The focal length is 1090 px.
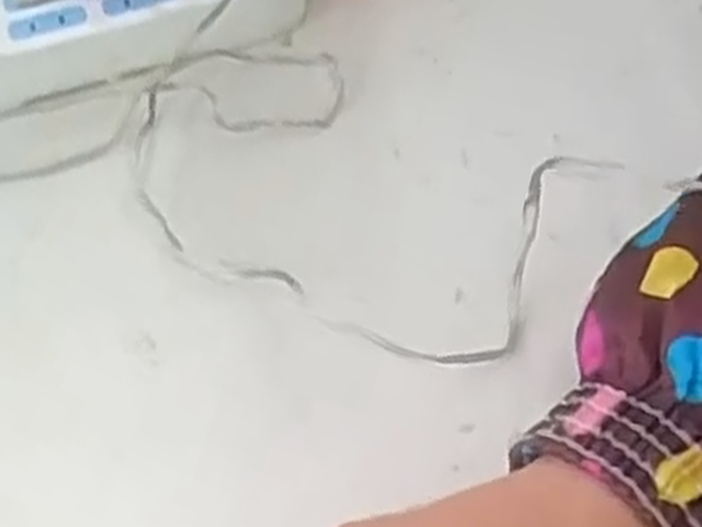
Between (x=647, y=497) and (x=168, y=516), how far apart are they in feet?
0.463

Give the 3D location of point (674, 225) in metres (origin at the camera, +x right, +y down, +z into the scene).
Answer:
(0.089, -0.010, 0.301)

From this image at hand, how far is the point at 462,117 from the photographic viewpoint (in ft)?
1.434

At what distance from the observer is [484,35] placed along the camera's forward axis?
47.0 centimetres

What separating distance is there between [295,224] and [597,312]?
147 millimetres

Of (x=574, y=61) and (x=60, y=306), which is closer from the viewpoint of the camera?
(x=60, y=306)

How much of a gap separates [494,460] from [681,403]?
8.1cm

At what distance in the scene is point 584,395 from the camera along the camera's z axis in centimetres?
27.8

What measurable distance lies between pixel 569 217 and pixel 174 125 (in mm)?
161

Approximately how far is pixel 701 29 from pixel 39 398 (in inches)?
11.94

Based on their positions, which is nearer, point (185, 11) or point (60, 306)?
point (60, 306)

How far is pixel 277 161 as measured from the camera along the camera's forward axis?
43.2 cm

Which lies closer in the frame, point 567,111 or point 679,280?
point 679,280

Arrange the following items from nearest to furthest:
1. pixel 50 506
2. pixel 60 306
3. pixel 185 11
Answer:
pixel 50 506
pixel 60 306
pixel 185 11

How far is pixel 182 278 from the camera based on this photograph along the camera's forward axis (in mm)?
387

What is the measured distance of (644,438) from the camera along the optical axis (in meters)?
0.257

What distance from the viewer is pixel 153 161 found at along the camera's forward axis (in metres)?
0.429

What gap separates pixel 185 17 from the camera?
1.555ft

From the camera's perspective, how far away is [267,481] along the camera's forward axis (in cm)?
32.4

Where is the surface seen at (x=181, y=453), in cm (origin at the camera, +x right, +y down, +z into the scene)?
(-5.2, 5.8, 33.3)

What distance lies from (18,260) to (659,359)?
0.780 feet

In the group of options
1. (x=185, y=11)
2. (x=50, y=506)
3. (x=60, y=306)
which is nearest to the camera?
(x=50, y=506)

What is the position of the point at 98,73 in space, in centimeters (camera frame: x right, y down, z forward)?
(-11.3, -8.5, 48.3)
